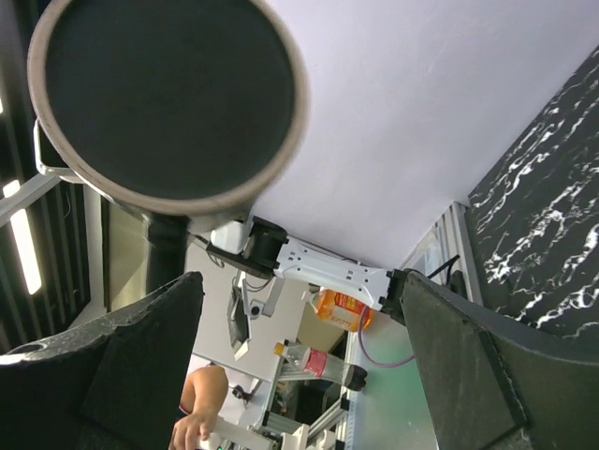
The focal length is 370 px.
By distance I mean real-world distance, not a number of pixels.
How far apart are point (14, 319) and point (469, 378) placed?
11.650 feet

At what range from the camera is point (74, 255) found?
10.955 feet

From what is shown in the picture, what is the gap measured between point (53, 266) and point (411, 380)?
3334 millimetres

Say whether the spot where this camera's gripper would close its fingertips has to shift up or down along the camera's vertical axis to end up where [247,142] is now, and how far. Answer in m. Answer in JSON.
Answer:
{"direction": "up", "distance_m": 0.055}

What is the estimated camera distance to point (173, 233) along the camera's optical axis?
5.92 inches

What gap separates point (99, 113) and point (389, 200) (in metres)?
0.801

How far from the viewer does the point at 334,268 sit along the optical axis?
62.8 cm

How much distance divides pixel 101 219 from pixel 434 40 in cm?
339.0

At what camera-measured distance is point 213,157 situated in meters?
0.146

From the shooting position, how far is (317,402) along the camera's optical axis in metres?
2.946

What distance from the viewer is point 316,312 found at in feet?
3.548

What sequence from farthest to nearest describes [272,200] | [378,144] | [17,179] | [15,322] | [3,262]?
[15,322], [3,262], [17,179], [272,200], [378,144]

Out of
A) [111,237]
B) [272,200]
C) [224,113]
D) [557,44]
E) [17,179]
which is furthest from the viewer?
[111,237]

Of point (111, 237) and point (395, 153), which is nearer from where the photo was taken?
point (395, 153)

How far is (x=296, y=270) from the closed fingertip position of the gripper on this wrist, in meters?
0.481

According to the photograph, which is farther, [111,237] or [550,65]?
[111,237]

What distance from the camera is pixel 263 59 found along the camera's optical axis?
0.153 m

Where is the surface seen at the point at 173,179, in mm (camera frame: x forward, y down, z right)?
(143, -19, -51)

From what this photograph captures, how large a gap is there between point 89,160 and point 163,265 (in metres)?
0.051

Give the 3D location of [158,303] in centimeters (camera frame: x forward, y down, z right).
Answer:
(10.6, 2.1, -4.2)

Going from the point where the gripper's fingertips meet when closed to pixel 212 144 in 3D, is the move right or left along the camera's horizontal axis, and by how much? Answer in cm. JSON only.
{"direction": "left", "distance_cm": 3.4}

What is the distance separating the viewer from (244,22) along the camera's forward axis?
0.152 metres

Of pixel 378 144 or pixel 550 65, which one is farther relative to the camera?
pixel 378 144

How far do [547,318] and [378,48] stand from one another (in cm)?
52.4

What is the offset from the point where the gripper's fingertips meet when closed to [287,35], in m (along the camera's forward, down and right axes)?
(0.006, -0.102, -0.005)

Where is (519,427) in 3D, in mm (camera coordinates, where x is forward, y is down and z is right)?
(67, 37, 40)

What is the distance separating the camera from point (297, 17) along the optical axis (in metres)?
0.667
